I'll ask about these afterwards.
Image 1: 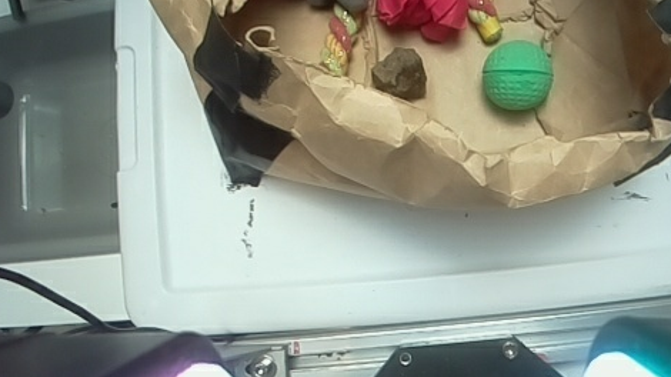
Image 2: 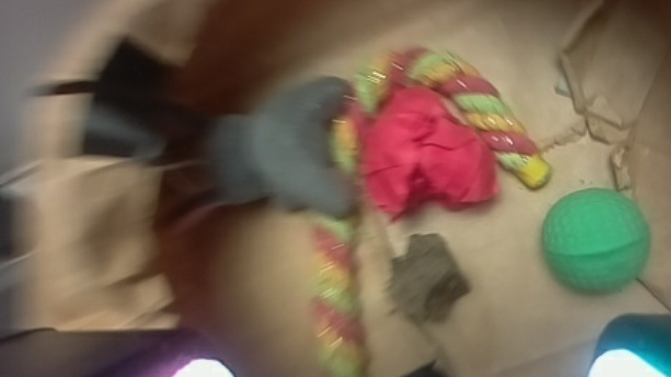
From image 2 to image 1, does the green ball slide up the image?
yes
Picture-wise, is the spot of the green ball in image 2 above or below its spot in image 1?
below
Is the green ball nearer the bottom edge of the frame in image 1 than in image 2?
no
